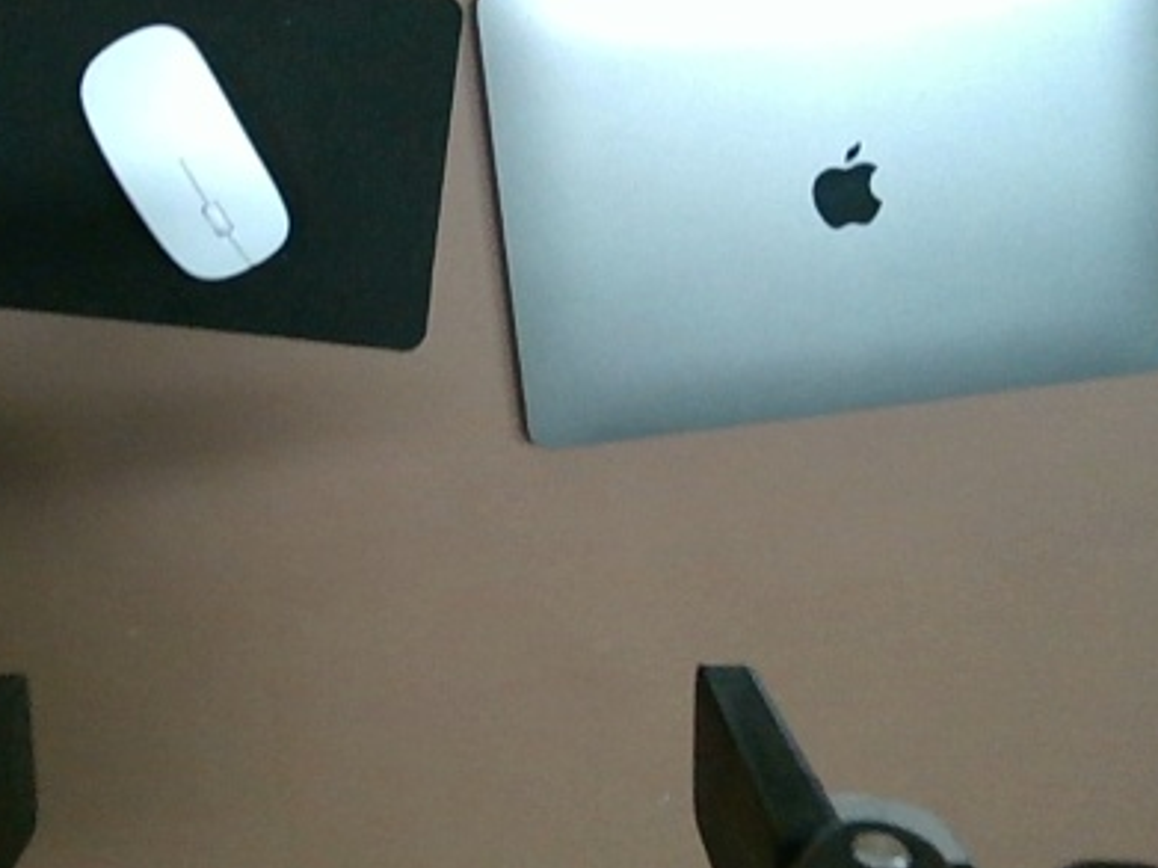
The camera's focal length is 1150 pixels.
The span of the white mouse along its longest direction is 11.1 cm.
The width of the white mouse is 5.7 cm.
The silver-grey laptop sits 50.4 cm from the camera.
